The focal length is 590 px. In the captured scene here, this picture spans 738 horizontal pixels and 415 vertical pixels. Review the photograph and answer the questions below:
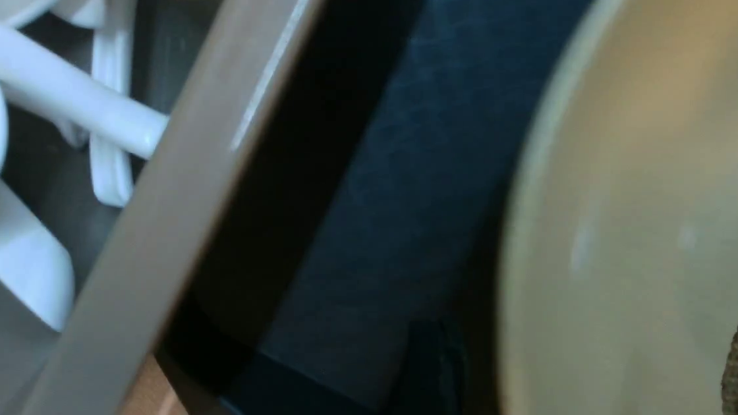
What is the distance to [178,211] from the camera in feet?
0.30

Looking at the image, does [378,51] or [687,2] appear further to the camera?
[378,51]

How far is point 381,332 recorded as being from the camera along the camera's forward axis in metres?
0.19

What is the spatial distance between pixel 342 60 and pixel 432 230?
60mm

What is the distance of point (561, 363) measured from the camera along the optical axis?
0.439 feet

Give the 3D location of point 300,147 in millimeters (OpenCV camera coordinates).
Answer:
(-21, -19, 185)

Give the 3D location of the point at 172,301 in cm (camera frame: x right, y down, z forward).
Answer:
(-3.0, 1.4, 9.0)

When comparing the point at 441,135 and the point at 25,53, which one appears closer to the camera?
the point at 25,53

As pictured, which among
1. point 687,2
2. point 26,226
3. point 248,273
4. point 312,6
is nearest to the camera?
point 312,6

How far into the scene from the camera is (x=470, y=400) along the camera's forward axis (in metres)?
0.19

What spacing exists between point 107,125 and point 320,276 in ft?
0.25

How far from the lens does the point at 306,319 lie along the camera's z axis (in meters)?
0.19

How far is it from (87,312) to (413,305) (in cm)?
11.4

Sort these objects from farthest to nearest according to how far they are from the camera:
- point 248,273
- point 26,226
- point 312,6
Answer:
point 248,273
point 26,226
point 312,6

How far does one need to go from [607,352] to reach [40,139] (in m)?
0.17

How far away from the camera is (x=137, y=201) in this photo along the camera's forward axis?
0.296 feet

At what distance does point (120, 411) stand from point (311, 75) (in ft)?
0.39

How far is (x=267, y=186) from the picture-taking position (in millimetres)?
185

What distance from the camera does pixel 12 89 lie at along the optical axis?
147 mm

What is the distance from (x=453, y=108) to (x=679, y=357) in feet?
0.33

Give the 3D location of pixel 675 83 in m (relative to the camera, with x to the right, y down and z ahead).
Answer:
(0.077, -0.031, 0.150)

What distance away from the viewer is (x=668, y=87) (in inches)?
5.86

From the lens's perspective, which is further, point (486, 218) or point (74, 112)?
point (486, 218)
